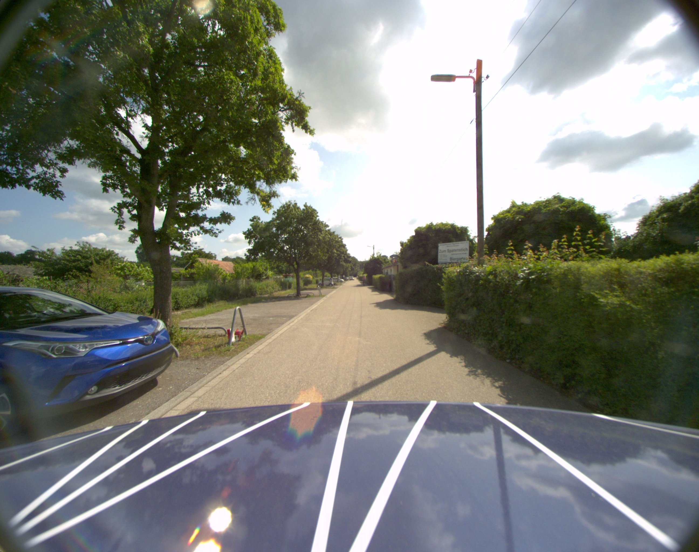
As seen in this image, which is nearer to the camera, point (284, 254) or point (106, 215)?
point (106, 215)

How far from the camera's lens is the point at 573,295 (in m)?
3.08

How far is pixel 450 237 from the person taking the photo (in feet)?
42.6

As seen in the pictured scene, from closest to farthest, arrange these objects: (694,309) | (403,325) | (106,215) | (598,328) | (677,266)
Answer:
(694,309)
(598,328)
(106,215)
(403,325)
(677,266)

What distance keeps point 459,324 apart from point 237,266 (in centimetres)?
2115

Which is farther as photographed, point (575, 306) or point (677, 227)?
point (677, 227)

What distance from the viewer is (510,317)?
4.37 metres

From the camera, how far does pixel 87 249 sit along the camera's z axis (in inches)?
734

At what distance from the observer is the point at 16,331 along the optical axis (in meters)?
3.82

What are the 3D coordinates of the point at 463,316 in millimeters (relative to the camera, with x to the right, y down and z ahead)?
(2769, 921, 6019)

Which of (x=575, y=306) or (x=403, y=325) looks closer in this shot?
(x=575, y=306)

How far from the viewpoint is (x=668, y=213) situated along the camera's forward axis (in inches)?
412

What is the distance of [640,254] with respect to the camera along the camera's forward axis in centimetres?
986

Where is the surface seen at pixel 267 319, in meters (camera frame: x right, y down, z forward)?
(-3.44, 1.68, 10.11)

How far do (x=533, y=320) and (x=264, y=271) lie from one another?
2482 cm

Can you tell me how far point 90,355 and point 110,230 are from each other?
4204 mm

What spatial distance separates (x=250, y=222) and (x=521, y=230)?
16.3 meters

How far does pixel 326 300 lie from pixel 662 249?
16.6 meters

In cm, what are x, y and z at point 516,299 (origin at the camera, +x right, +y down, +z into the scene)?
(268, 33, 397)

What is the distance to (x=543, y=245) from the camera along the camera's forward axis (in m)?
9.34

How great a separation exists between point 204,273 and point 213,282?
200 centimetres

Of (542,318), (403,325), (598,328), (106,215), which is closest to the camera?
(598,328)

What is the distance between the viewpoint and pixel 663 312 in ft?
7.27
